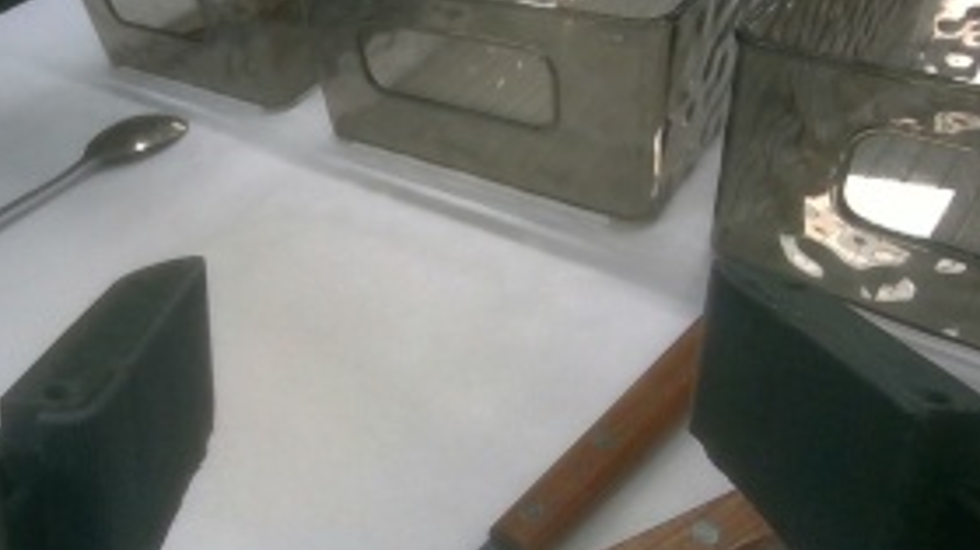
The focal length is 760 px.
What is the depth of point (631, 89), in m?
0.231
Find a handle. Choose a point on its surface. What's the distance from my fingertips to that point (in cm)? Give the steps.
Where the fingertips would meet: at (444, 296), depth ≈ 11.2 cm
Handle: at (635, 425), depth ≈ 19.3 cm
Ahead = object depth - fingertip depth = 19.3 - 11.2 = 8.1 cm
Right of the fingertips ≈ 5.5 cm
Down from the fingertips ≈ 3.8 cm
Distance = √(ahead² + right² + down²) = √(8.1² + 5.5² + 3.8²) = 10.5 cm
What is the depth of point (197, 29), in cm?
36.4
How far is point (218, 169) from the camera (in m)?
0.339
